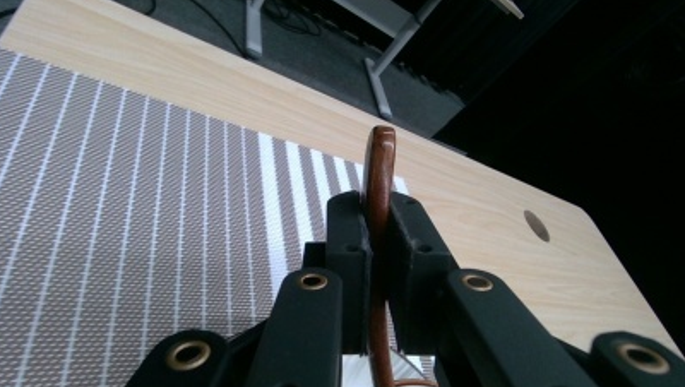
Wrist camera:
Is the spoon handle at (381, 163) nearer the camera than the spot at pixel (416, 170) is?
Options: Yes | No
Yes
